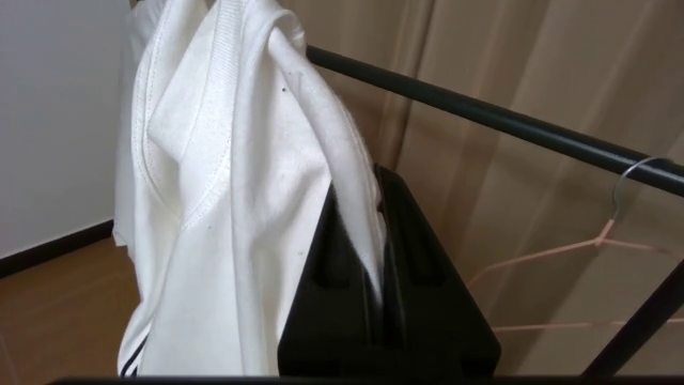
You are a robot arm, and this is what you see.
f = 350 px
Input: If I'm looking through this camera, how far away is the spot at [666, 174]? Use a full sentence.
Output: The camera sees the spot at [666, 174] at a depth of 262 millimetres.
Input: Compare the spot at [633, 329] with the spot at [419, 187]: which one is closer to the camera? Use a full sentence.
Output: The nearer to the camera, of the spot at [633, 329] and the spot at [419, 187], is the spot at [633, 329].
